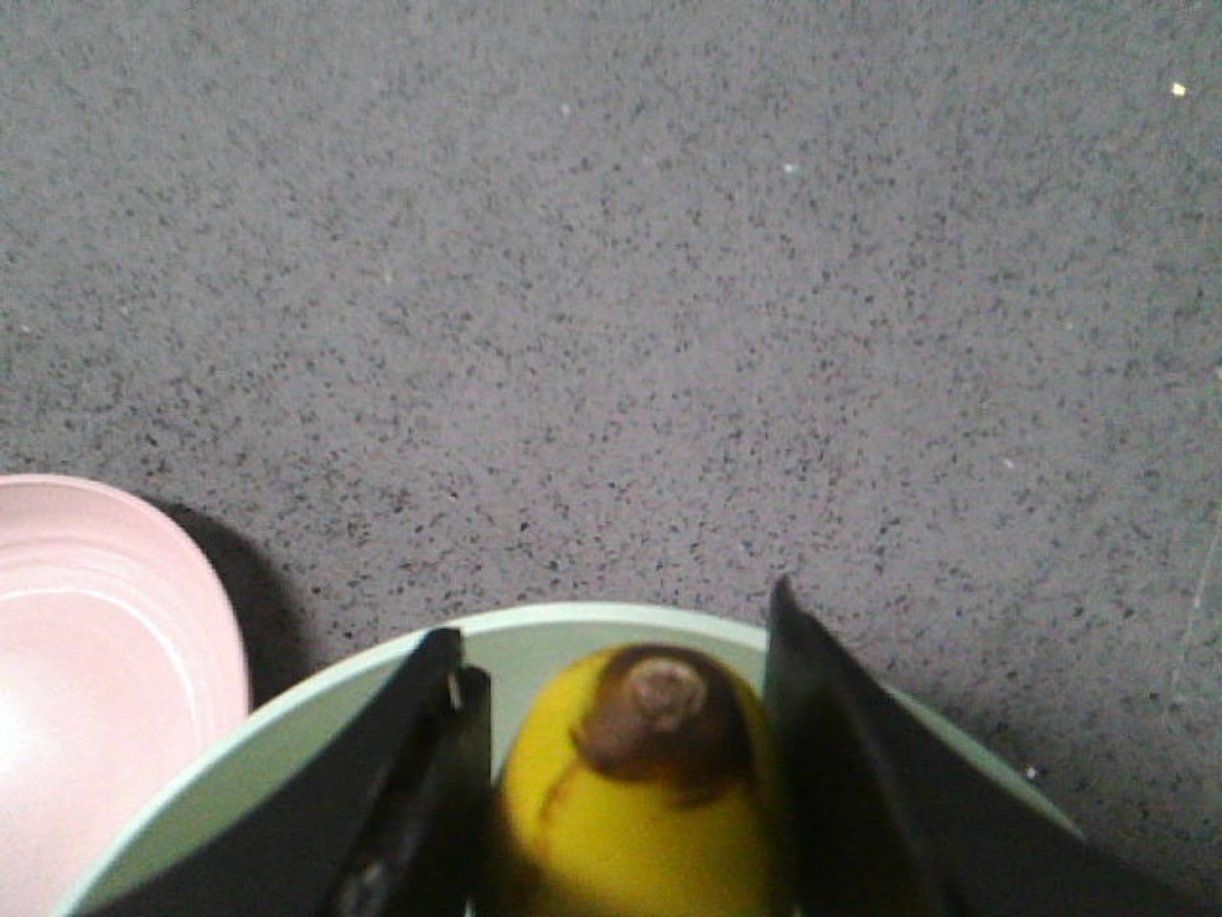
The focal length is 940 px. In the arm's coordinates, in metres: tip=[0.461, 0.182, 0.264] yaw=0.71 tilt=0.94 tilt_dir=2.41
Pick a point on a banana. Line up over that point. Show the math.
Banana: at (638, 793)
Spot straight below the gripper: (629, 694)
Gap right in the image ≈ 0.005 m
Gap up in the image ≈ -0.017 m
Image right, in the arm's axes = (cos(yaw), sin(yaw)) = (cos(0.71), sin(0.71)) = (0.758, 0.652)
Image up, in the arm's axes = (-sin(yaw), cos(yaw)) = (-0.652, 0.758)
Move = gap right * image right + gap up * image up = 0.005 * (0.758, 0.652) + (-0.017) * (-0.652, 0.758) = (0.015, -0.010) m
Target = tip + move = (0.461, 0.182) + (0.015, -0.010) = (0.476, 0.172) m
Length of the move = sqrt(0.015^2 + (-0.010)^2) = 0.018 m
Lined up already (within 0.02 m)? 0.018 < 0.02, so yes
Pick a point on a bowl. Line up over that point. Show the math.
Bowl: at (527, 640)
Spot straight below the gripper: (629, 694)
Gap right in the image ≈ -0.025 m
Gap up in the image ≈ 0.023 m
Image right, in the arm's axes = (cos(yaw), sin(yaw)) = (cos(0.71), sin(0.71)) = (0.758, 0.652)
Image up, in the arm's axes = (-sin(yaw), cos(yaw)) = (-0.652, 0.758)
Move = gap right * image right + gap up * image up = -0.025 * (0.758, 0.652) + 0.023 * (-0.652, 0.758) = (-0.034, 0.001) m
Target = tip + move = (0.461, 0.182) + (-0.034, 0.001) = (0.427, 0.183) m
Length of the move = sqrt((-0.034)^2 + 0.001^2) = 0.034 m
Lined up already (within 0.02 m)? 0.034 >= 0.02, so no
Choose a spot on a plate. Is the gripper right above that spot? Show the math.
Plate: at (121, 644)
Spot straight below the gripper: (629, 694)
Gap right in the image ≈ -0.175 m
Gap up in the image ≈ 0.065 m
Image right, in the arm's axes = (cos(yaw), sin(yaw)) = (cos(0.71), sin(0.71)) = (0.758, 0.652)
Image up, in the arm's axes = (-sin(yaw), cos(yaw)) = (-0.652, 0.758)
Move = gap right * image right + gap up * image up = -0.175 * (0.758, 0.652) + 0.065 * (-0.652, 0.758) = (-0.175, -0.065) m
Target = tip + move = (0.461, 0.182) + (-0.175, -0.065) = (0.286, 0.117) m
Length of the move = sqrt((-0.175)^2 + (-0.065)^2) = 0.187 m
Lined up (within 0.02 m)? 0.187 >= 0.02, so no
